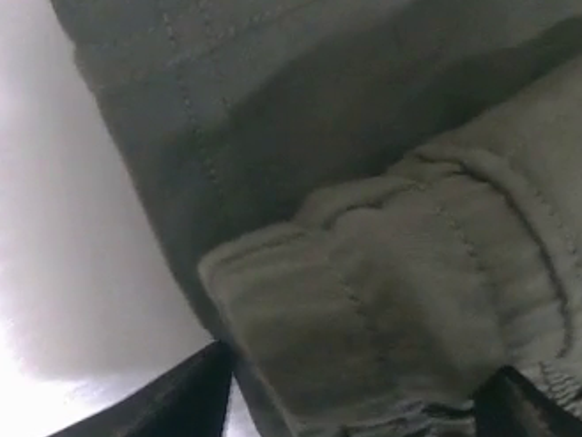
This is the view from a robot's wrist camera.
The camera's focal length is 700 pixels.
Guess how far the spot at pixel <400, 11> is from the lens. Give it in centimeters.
12.7cm or so.
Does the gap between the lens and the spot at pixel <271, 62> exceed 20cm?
no
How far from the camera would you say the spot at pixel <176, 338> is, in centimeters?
About 14.9cm from the camera.
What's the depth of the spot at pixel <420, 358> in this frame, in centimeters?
About 12.1cm from the camera.
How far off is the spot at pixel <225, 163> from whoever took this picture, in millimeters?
It's roughly 129mm from the lens.
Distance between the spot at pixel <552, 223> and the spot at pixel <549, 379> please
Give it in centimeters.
4.1cm or so.
